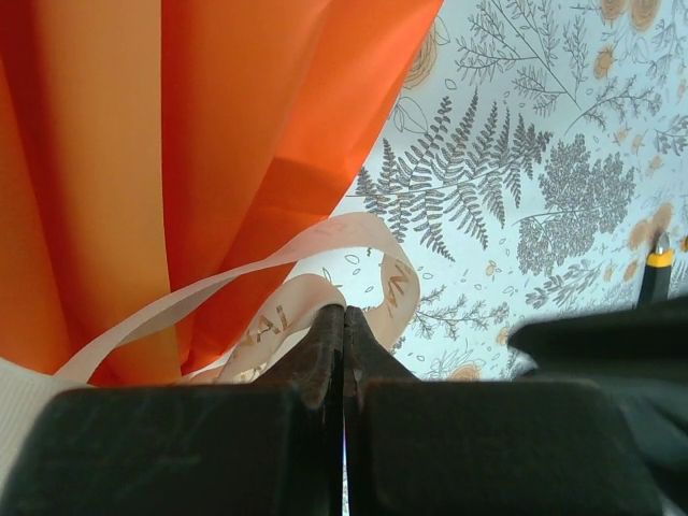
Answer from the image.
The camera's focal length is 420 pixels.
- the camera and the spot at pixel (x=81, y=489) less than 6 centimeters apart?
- Yes.
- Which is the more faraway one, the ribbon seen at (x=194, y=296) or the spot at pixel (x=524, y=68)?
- The spot at pixel (x=524, y=68).
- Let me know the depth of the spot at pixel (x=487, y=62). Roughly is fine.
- About 23 centimeters.
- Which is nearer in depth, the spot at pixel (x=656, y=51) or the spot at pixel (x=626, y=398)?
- The spot at pixel (x=626, y=398).
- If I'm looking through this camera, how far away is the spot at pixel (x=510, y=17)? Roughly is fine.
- About 23 centimeters.
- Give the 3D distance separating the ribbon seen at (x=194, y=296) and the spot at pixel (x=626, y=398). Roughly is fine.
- About 13 centimeters.
